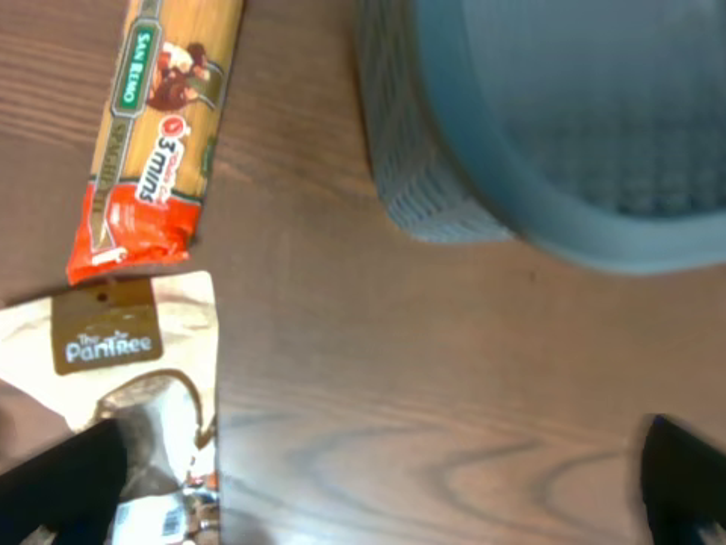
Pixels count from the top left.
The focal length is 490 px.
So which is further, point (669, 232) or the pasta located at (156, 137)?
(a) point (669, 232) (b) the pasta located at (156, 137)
b
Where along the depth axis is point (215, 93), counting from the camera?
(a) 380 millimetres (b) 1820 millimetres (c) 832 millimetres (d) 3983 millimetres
a
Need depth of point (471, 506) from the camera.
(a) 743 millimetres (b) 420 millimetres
b
